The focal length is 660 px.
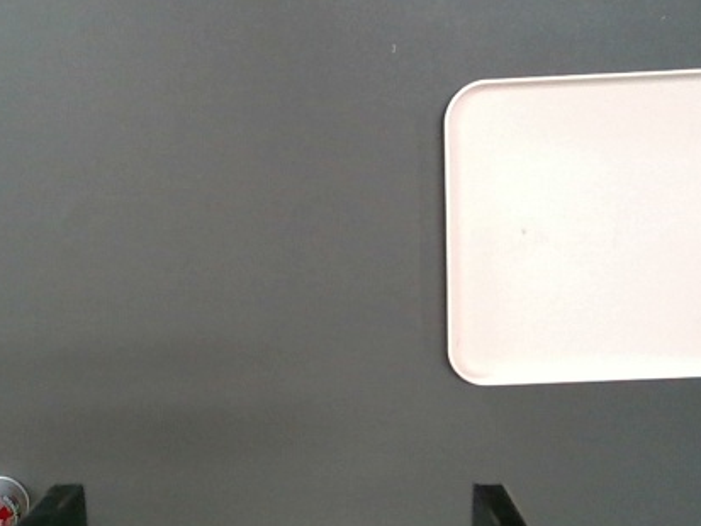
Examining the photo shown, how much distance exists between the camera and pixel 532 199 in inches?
21.13

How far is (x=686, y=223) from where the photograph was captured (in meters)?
0.547

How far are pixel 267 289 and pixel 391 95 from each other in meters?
0.186

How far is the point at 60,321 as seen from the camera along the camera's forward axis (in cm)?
54.4

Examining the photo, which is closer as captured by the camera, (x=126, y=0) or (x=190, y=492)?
(x=126, y=0)

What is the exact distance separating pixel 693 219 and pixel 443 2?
0.879 ft

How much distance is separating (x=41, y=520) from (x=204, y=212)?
0.424m

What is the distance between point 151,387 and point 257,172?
20.9 centimetres

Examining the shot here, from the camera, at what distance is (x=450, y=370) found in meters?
0.564

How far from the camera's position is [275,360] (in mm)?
557

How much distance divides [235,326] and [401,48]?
26.2 cm

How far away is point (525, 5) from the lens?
0.508 metres

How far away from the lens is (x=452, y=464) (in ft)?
1.907

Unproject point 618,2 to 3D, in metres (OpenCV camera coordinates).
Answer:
(0.204, -0.199, 0.510)

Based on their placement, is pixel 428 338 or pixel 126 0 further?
pixel 428 338

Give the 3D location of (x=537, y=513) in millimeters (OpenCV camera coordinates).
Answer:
(167, 226, 594)

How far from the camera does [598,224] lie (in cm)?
54.4

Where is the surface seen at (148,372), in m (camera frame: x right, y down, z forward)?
(-0.175, 0.095, 0.556)

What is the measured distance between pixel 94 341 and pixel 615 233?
0.445m

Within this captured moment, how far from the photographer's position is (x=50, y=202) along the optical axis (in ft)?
1.717
